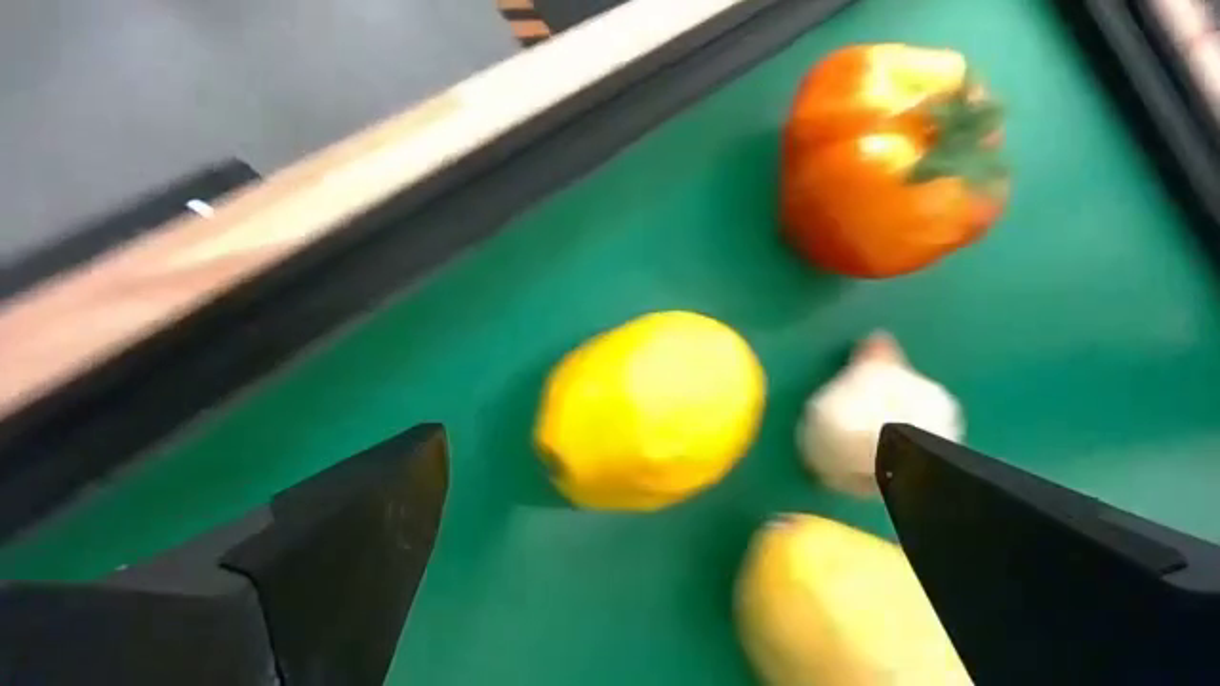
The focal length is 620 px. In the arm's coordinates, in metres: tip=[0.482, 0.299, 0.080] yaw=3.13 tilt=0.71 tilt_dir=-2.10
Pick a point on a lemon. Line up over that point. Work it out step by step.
Lemon: at (649, 410)
Spot straight below the gripper: (589, 468)
Gap right in the image ≈ 0.011 m
Gap up in the image ≈ 0.013 m
Image right, in the arm's axes = (cos(yaw), sin(yaw)) = (cos(3.13), sin(3.13)) = (-1.000, 0.012)
Image up, in the arm's axes = (-sin(yaw), cos(yaw)) = (-0.012, -1.000)
Move = gap right * image right + gap up * image up = 0.011 * (-1.000, 0.012) + 0.013 * (-0.012, -1.000) = (-0.011, -0.013) m
Goal = tip + move = (0.482, 0.299) + (-0.011, -0.013) = (0.471, 0.286) m
Distance to move = sqrt((-0.011)^2 + (-0.013)^2) = 0.017 m
Lined up to begin with (within 0.02 m)? 0.017 < 0.02, so yes
